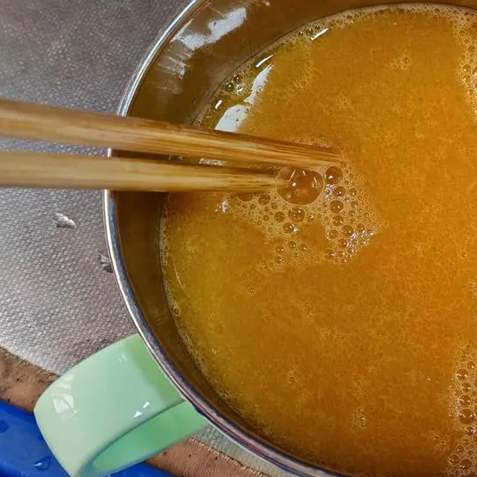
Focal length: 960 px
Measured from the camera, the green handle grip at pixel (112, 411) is 21.6 centimetres away.
